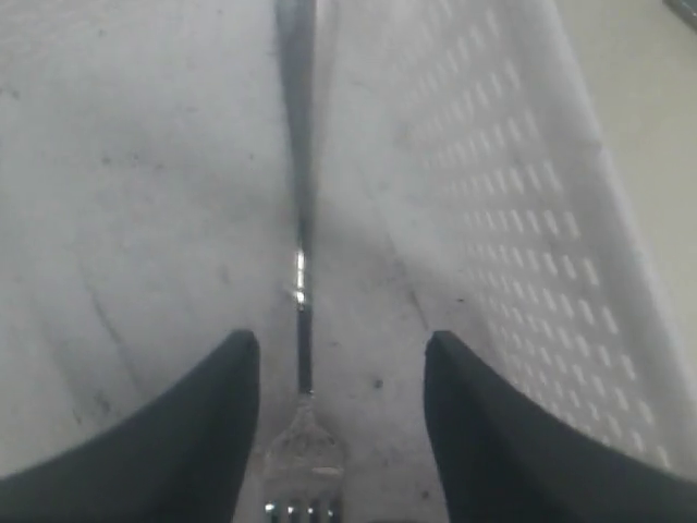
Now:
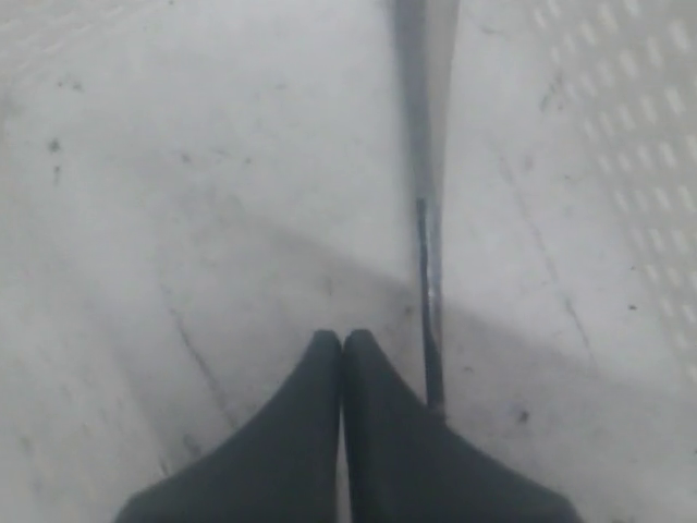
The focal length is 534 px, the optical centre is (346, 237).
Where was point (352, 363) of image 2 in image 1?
on the gripper
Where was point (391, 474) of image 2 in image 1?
on the gripper
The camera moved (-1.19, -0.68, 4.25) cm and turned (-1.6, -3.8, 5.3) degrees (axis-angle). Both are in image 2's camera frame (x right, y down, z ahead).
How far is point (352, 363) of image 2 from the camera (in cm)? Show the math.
Match in image 1: it moves with the camera, so can't triangulate
Estimated depth ≈ 9.9 cm
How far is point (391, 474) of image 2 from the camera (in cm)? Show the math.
Match in image 1: it moves with the camera, so can't triangulate
Estimated depth ≈ 6.2 cm
